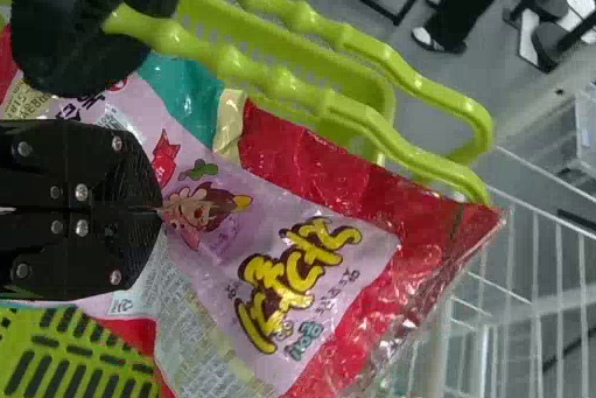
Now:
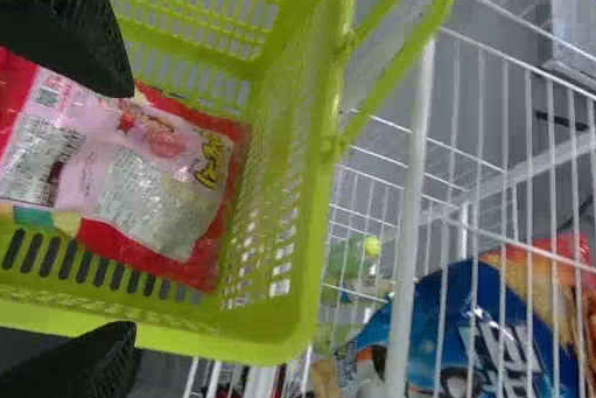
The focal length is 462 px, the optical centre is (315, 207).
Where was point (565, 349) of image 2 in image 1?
out of view
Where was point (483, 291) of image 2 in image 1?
out of view
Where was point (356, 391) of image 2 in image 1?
out of view
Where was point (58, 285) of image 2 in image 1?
out of view
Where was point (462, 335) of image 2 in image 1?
out of view
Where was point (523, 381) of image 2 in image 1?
out of view
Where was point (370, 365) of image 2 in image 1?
out of view
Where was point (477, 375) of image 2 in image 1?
out of view
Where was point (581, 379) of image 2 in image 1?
out of view
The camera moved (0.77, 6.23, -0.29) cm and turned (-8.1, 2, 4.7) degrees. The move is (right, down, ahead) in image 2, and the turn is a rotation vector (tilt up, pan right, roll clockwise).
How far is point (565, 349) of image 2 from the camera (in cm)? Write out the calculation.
Match in image 1: out of view, so can't triangulate
Depth by eye ~ 32.6 cm
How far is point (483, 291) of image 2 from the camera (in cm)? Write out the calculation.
Match in image 1: out of view, so can't triangulate
Depth by eye ~ 36.4 cm
